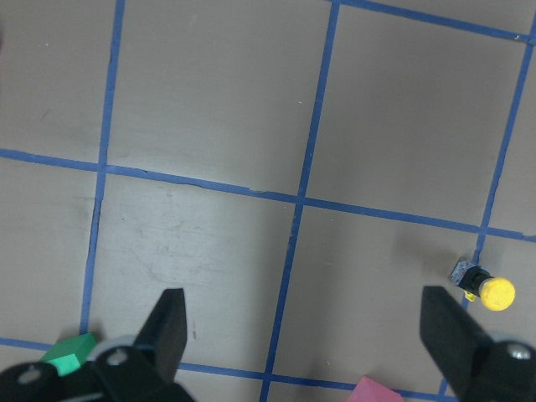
what sideways move puts the gripper in line with the yellow cap near [497, 291]? Roughly is fine. Reply in plain English.
228 mm to the right, more or less.

How far must you still advance to be level with the yellow cap near [497, 291]? Roughly is fine. Reply in plain English.
Roughly 257 mm ahead of the tips.

